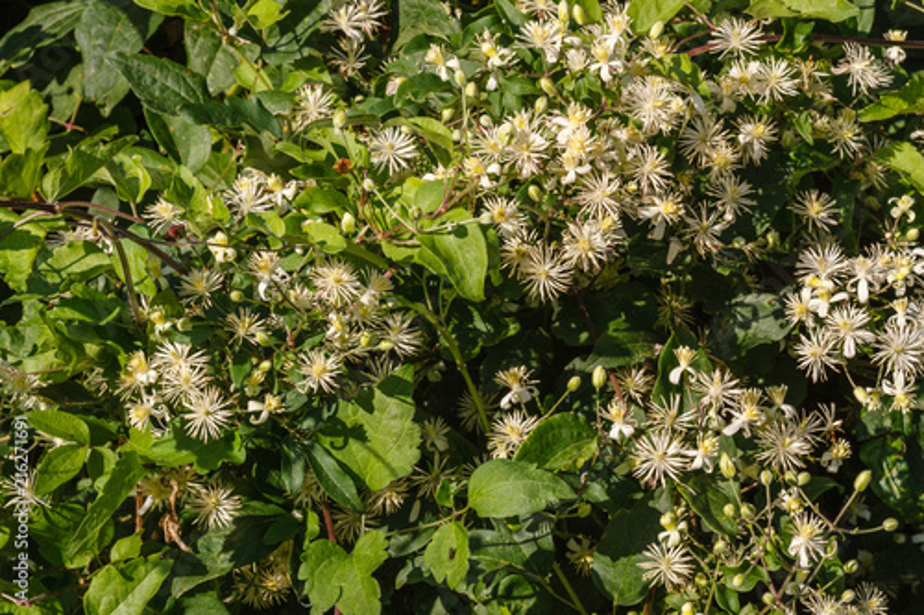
the pointed leaflet at (377, 431) depth estimate (cm):
53.3
the green stem at (459, 362) depth estimate (cm):
55.7
the point at (642, 429) depth estimate (cm):
54.8
the point at (514, 471) depth estimate (cm):
51.0
